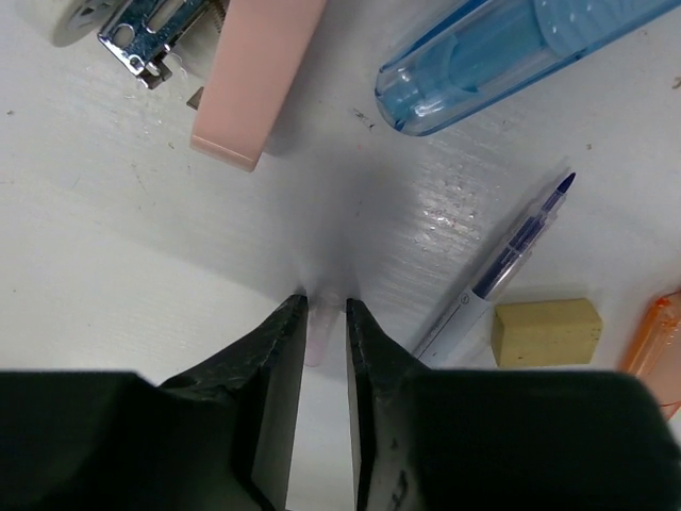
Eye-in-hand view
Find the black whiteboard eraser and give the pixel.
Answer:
black whiteboard eraser not found
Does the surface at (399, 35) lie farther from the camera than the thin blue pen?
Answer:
no
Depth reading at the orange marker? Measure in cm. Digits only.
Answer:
14.4
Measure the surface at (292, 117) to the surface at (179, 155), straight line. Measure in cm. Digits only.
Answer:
3.4
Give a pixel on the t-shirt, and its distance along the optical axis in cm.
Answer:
not in this picture
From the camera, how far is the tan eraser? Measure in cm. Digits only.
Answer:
13.9
